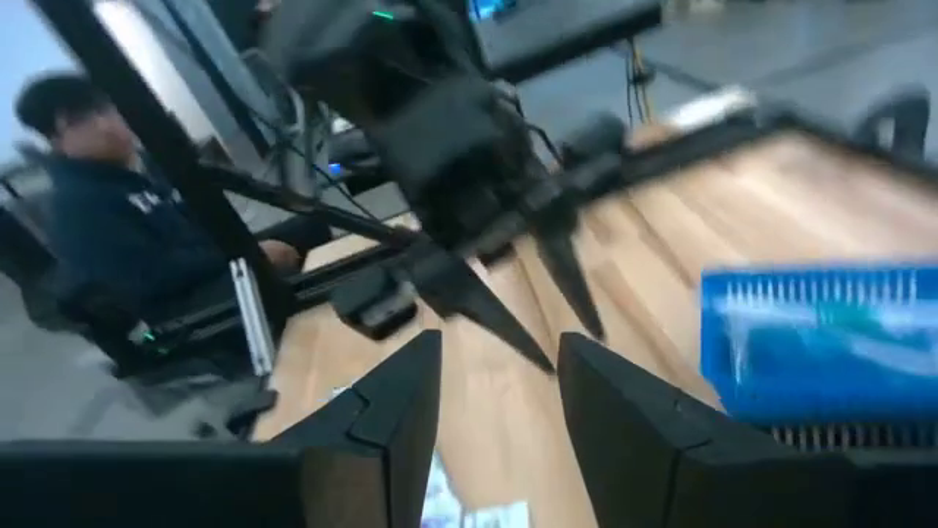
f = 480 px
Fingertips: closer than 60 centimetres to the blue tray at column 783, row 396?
yes
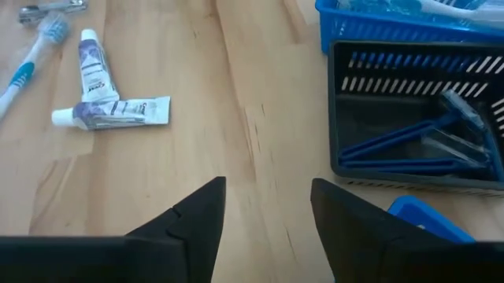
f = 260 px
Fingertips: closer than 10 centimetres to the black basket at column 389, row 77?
no
